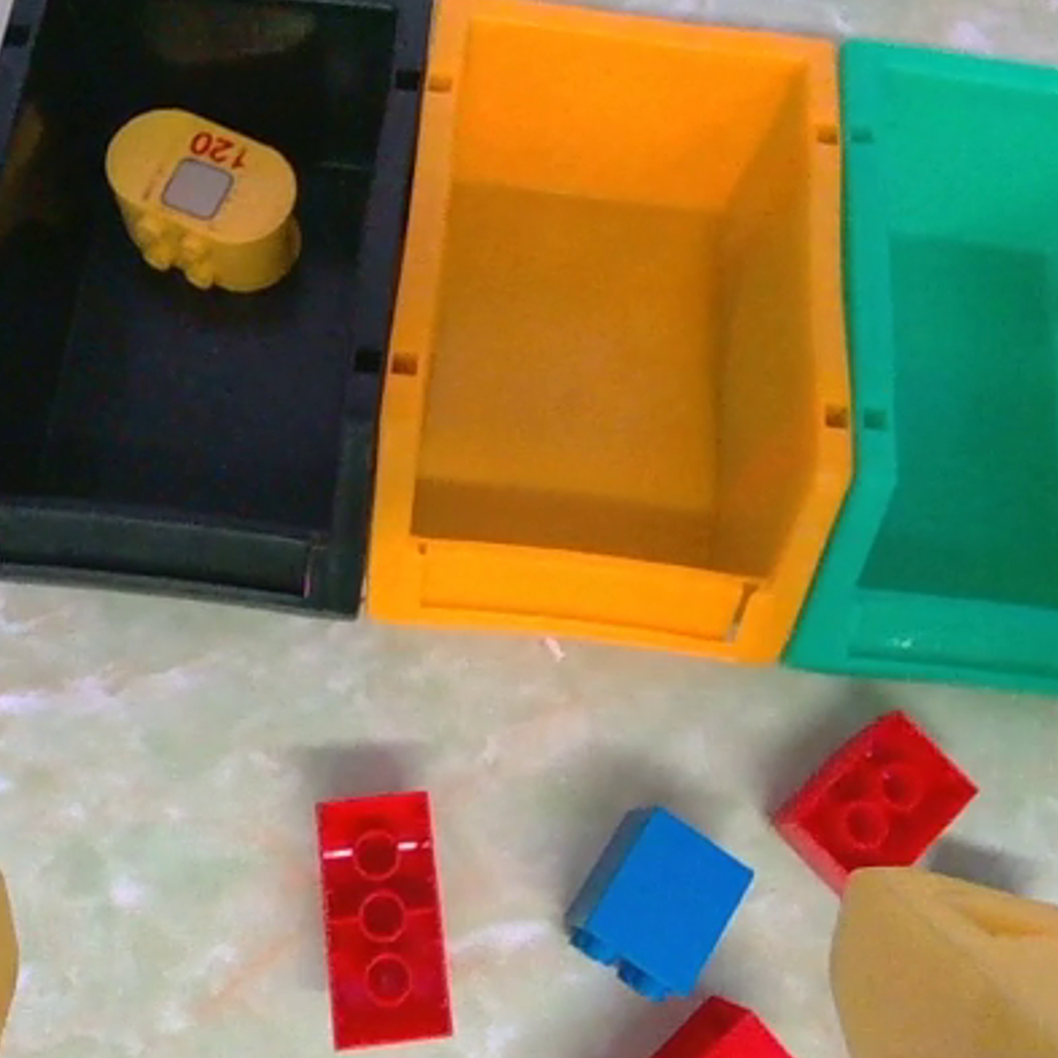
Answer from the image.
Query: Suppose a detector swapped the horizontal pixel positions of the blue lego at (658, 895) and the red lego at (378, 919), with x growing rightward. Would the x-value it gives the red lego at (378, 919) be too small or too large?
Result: too large
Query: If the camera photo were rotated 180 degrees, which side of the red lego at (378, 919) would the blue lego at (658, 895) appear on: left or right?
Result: left
